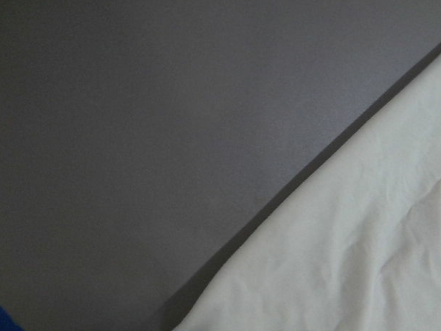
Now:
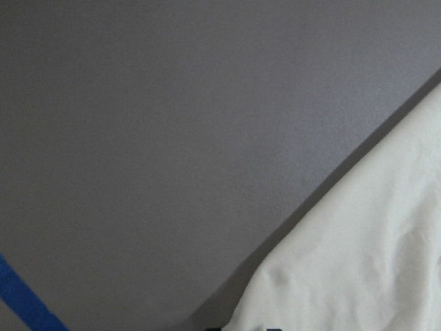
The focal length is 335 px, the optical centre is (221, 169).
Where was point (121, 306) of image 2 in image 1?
[82, 314]
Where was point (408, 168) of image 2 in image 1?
[352, 186]
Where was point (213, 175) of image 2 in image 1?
[170, 193]
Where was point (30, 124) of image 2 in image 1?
out of view
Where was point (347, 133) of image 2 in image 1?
[295, 154]
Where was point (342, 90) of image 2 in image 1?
[290, 116]
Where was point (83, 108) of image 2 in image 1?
[49, 132]
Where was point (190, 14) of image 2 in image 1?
[149, 49]
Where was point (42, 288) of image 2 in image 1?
[7, 299]
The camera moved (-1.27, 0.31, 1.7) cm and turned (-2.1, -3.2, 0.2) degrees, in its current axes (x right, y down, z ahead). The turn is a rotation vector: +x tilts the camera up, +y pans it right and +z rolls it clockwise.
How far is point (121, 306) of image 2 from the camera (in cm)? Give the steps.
Match in image 1: (82, 314)
Lens distortion: small
Without the rotation = (82, 314) rotated by (2.1, 3.2, -0.2) degrees = (106, 297)
Disparity in x = 106 - 121 = -15 px
Pixels from centre = 106 - 221 = -115 px
Depth = (focal length * move right - pixels from centre * move ahead) / disparity = (335 * (-1.27) - (-115) * 1.7) / (-15) = (-425.45 - (-195.5)) / (-15) = -229.95 / (-15) = 15.3 cm
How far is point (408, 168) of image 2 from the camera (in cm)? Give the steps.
Match in image 1: (352, 186)
Lens distortion: small
Without the rotation = (352, 186) rotated by (2.1, 3.2, -0.2) degrees = (374, 173)
Disparity in x = 374 - 408 = -34 px
Pixels from centre = 374 - 221 = 153 px
Depth = (focal length * move right - pixels from centre * move ahead) / disparity = (335 * (-1.27) - 153 * 1.7) / (-34) = (-425.45 - 260.1) / (-34) = -685.55 / (-34) = 20.2 cm
